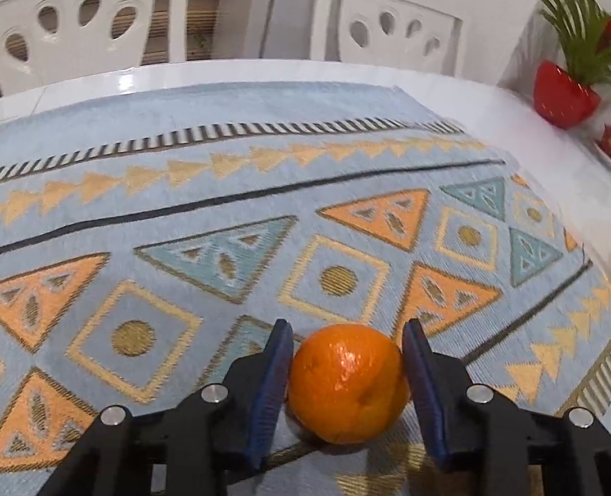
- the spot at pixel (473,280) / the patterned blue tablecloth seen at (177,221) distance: 17.0 centimetres
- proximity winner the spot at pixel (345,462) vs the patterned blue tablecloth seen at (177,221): the spot at pixel (345,462)
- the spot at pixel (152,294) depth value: 14.5 centimetres
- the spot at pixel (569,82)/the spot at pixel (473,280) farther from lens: the spot at pixel (569,82)
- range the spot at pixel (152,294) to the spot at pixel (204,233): 4.2 centimetres
